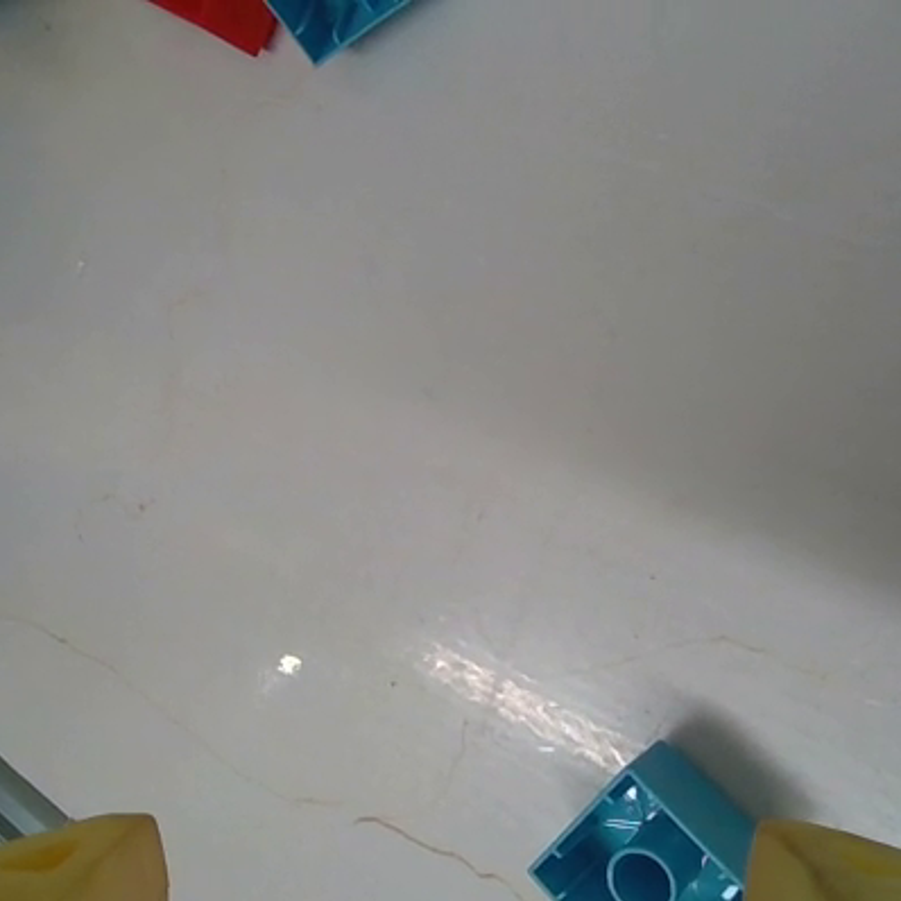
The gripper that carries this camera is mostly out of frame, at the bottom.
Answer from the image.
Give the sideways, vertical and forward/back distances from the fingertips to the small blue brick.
34 mm to the right; 54 mm down; 49 mm forward
